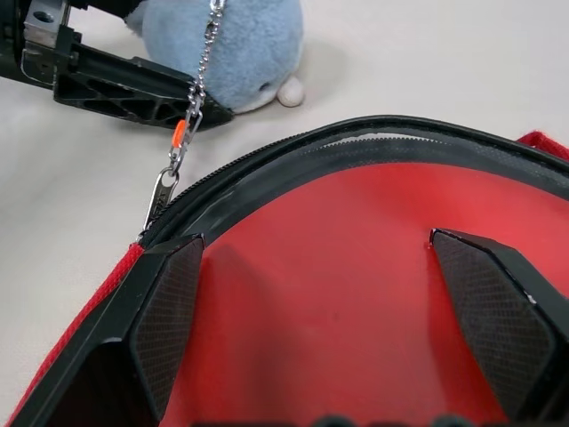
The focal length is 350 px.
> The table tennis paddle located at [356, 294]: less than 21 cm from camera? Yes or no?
Yes
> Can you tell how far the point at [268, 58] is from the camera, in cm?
15.4 cm
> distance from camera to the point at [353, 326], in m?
0.095 m
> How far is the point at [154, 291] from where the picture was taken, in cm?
6.7 cm
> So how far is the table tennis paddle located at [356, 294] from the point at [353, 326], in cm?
0.9 cm
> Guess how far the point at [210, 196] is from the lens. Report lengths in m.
0.121 m
